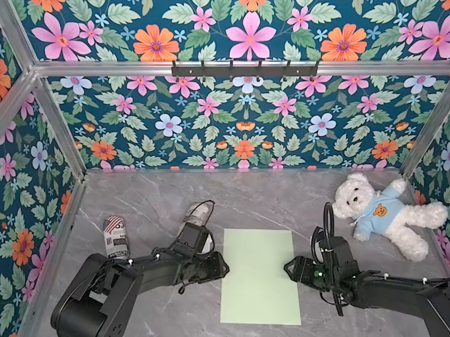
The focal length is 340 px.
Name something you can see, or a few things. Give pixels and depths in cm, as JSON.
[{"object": "white teddy bear blue hoodie", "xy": [371, 210], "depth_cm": 102.5}, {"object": "black hook rail", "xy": [202, 71], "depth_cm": 93.6}]
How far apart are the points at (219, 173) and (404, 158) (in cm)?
66.4
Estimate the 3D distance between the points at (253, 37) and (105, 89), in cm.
45.4
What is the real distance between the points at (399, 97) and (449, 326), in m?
0.784
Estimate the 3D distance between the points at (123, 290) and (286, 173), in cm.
85.9
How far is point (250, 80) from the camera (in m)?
0.995
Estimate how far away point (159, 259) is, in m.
0.654
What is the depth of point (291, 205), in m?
1.142
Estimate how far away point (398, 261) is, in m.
0.999
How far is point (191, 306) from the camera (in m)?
0.920
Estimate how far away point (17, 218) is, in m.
0.929
